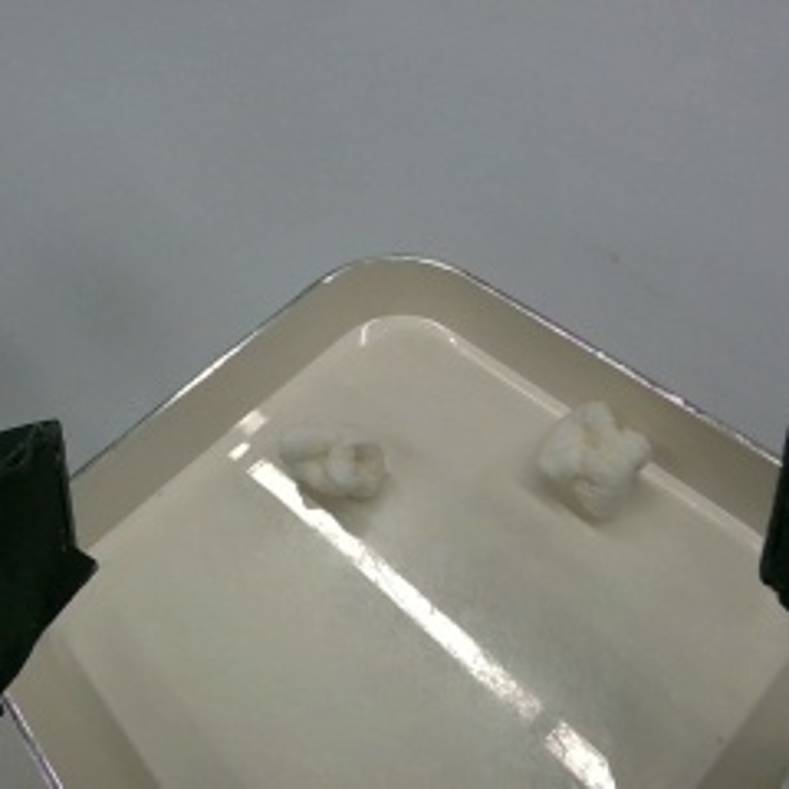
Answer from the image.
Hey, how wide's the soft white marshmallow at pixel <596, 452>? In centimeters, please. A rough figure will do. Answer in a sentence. From the image, the width of the soft white marshmallow at pixel <596, 452> is estimated at 2 cm.
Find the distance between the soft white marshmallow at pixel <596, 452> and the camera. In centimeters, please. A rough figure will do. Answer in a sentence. The z-distance from the camera to the soft white marshmallow at pixel <596, 452> is 16 cm.
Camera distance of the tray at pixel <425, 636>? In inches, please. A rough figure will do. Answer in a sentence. Along the camera's viewing axis, the tray at pixel <425, 636> is 6 in out.
